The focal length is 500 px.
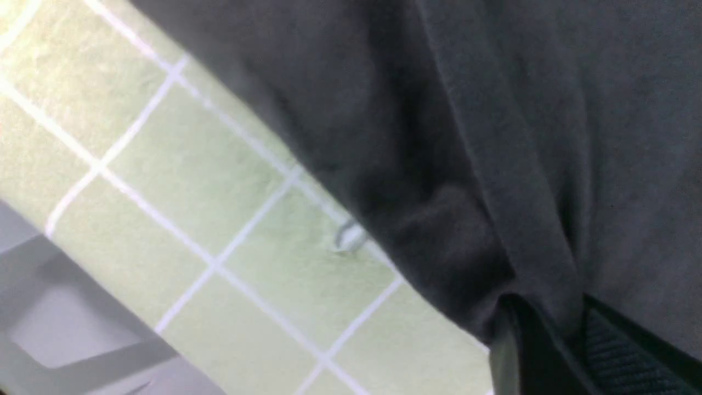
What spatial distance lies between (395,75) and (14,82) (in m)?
0.128

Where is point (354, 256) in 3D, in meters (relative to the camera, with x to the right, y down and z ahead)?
(-0.002, 0.016, 0.164)

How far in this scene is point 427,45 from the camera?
0.147 meters

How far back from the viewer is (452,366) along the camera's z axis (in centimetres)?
16.7

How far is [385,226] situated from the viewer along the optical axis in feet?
0.512

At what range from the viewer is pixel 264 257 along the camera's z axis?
0.168 m

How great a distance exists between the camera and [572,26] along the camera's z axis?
0.145 metres

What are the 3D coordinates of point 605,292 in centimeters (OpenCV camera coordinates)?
(7.4, 2.6, 15.1)

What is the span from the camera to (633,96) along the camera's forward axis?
0.481ft

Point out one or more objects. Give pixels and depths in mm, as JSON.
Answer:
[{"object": "tablecloth", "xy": [219, 220], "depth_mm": 167}, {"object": "shirt", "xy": [493, 109], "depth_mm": 145}]

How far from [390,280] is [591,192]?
67 millimetres

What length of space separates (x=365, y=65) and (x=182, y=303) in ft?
0.338

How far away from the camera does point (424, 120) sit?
0.500ft

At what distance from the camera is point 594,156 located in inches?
5.85

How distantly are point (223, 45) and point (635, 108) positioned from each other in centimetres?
12.5
